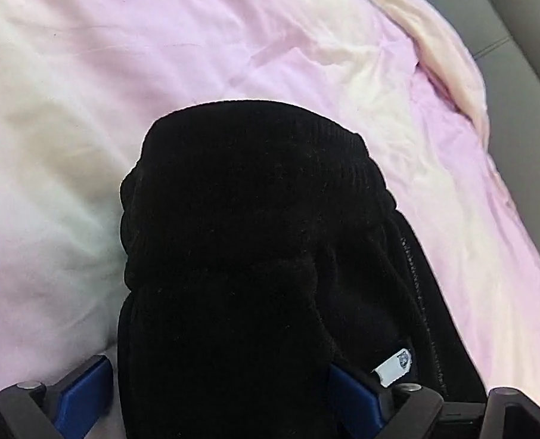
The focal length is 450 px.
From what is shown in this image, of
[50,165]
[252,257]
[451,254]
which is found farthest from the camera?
[451,254]

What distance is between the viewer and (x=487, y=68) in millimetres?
1069

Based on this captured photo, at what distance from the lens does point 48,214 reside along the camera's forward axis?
149mm

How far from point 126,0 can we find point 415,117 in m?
0.496

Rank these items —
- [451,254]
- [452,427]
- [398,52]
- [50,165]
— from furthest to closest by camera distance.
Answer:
1. [398,52]
2. [451,254]
3. [50,165]
4. [452,427]

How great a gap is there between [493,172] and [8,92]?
91.9 centimetres

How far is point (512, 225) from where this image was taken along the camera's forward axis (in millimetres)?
806

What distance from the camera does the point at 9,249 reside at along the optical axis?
0.425ft

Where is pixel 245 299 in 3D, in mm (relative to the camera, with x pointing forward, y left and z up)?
(135, 7, -24)

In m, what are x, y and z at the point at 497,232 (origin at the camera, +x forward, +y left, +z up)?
(0.709, -0.402, -0.016)

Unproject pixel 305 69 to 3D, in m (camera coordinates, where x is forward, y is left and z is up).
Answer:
(0.402, -0.036, 0.141)

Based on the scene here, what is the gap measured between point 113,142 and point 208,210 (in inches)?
3.26

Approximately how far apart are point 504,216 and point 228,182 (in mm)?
805

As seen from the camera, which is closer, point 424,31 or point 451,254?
point 451,254

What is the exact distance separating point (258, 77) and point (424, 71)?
610mm

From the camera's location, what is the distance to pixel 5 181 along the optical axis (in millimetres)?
140

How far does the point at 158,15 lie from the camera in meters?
0.254

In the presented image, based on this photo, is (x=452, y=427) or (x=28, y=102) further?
(x=28, y=102)

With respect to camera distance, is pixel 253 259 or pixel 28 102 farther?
pixel 28 102

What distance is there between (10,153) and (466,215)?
0.582m

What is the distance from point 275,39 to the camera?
0.368 m

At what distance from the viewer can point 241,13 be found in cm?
33.8

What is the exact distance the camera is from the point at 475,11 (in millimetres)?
1067
